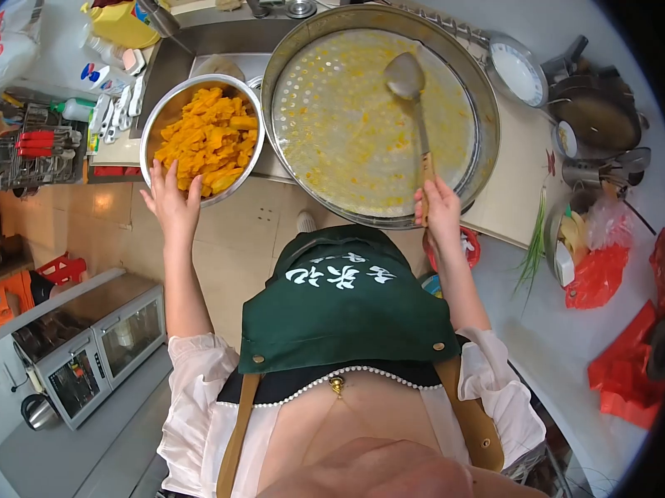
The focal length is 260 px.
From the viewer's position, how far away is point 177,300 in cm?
34.5

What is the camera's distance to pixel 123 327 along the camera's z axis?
110.1 centimetres

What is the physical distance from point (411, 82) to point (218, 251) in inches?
51.96

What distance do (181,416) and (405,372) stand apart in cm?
21.7

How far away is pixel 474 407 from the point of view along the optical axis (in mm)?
173

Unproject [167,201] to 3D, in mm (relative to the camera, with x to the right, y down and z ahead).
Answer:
(-247, -76, 323)

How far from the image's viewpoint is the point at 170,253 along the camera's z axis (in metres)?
0.339

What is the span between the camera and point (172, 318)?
344 mm

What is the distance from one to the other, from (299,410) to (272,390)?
0.118ft

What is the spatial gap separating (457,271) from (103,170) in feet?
5.596

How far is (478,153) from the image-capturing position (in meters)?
0.519

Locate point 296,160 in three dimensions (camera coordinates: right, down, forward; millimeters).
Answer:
(-76, -194, 531)

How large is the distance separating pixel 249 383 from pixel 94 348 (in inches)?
48.75

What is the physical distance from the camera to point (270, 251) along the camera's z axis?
1.398 metres

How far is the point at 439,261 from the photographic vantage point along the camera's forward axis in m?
0.377

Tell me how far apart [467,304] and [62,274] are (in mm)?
2766

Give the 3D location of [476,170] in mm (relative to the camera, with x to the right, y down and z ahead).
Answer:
(352, -189, 521)

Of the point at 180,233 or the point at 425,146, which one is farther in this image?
the point at 425,146

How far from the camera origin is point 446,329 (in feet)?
0.795
